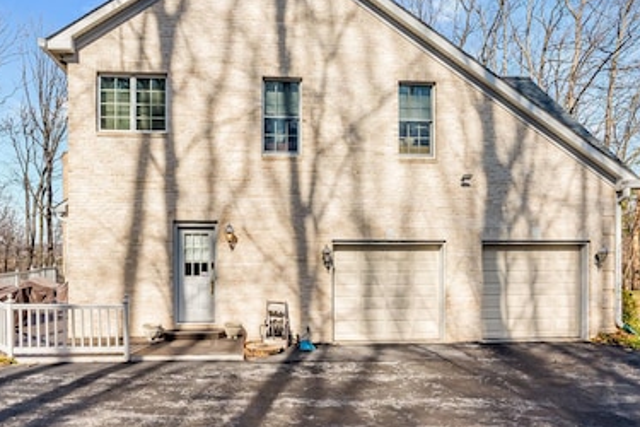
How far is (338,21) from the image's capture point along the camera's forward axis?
1158cm

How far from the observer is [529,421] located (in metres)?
6.57

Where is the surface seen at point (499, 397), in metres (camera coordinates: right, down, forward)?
(2.62, 2.74, 7.62)

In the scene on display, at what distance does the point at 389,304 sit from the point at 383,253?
1171 millimetres

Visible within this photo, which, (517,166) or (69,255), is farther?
(517,166)

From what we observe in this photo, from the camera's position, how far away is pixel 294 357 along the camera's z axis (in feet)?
32.0

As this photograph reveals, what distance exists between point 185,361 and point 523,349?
7.18 m

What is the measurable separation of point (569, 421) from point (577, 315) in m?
6.20

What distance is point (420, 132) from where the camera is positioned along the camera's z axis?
39.3 ft

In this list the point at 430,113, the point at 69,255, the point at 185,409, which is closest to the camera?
the point at 185,409

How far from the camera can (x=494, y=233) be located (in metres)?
11.8

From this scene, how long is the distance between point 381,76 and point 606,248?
6505mm

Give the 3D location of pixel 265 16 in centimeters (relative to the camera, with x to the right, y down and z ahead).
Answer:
(-129, -442, 1128)

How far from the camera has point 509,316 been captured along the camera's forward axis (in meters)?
11.9

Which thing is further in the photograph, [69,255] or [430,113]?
[430,113]

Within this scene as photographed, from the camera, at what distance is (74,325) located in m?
9.17

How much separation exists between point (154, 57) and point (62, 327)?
20.2 ft

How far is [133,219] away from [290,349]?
14.4 ft

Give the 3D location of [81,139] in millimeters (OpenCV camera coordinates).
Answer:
(-5197, -1614, 10264)

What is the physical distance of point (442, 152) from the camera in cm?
1183

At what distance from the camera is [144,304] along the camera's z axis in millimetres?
10340

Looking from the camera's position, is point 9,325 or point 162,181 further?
point 162,181

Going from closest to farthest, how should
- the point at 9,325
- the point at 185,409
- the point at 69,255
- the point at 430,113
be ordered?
1. the point at 185,409
2. the point at 9,325
3. the point at 69,255
4. the point at 430,113
